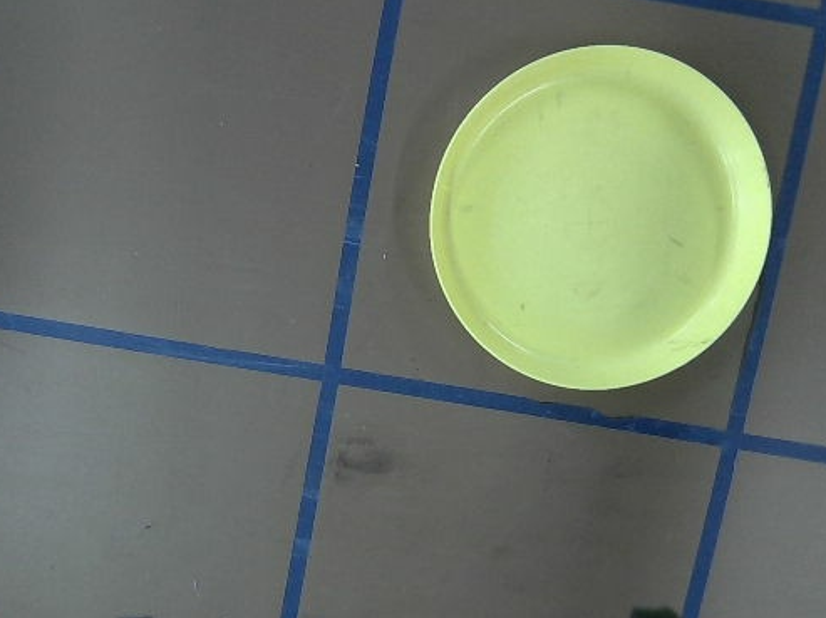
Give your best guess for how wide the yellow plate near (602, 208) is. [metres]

approximately 0.183 m

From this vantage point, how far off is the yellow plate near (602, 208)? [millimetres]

approximately 429 mm

